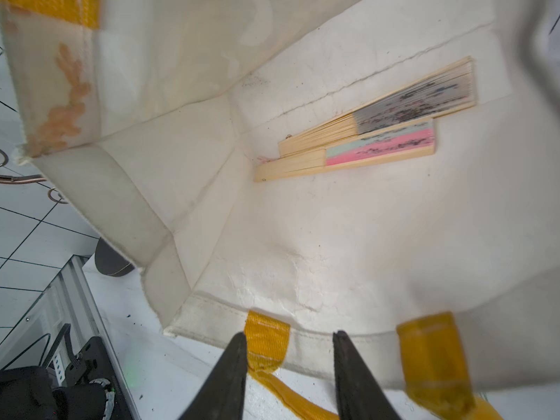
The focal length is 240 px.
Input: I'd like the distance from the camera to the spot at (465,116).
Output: about 19.5 cm
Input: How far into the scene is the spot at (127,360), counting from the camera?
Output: about 38.3 cm
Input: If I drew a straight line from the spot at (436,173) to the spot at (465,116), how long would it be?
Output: about 5.3 cm
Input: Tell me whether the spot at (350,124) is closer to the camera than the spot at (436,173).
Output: no
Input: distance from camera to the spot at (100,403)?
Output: about 34.3 cm
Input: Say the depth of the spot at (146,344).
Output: about 38.2 cm
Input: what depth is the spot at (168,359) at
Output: about 35.7 cm
